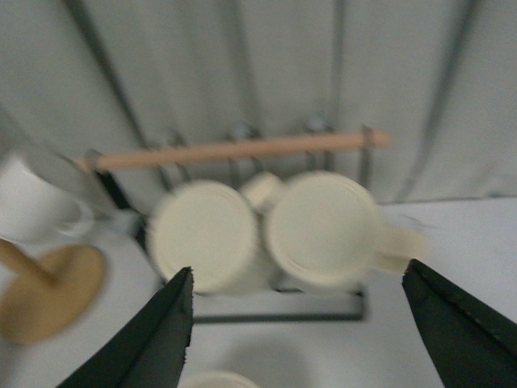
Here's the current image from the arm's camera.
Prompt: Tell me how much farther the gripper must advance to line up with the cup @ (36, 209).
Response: 16.2 centimeters.

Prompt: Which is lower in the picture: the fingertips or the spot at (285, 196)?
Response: The fingertips.

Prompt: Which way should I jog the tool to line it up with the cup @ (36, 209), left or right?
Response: Left.

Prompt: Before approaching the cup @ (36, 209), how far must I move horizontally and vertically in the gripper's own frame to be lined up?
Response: 20.4 centimeters to the left, 8.0 centimeters down.

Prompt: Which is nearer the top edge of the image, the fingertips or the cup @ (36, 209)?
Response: The cup @ (36, 209).

